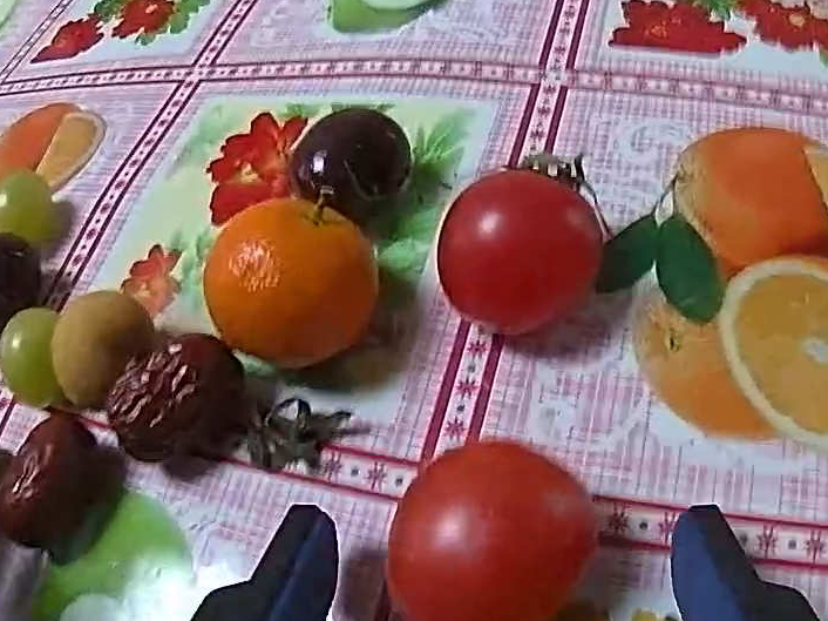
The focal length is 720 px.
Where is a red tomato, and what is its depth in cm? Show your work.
Location: (491, 534)
Opposite edges: (398, 502), (573, 589)
Size in pixels = √((573 - 398)² + (589 - 502)²) = 195 px
Actual size ≈ 3.0 cm
Distance = focal length × actual size / size in pixels = 720 × 3.0 / 195 = 11.1 cm
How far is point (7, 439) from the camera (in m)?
0.153
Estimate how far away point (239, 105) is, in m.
0.209
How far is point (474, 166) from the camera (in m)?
0.181
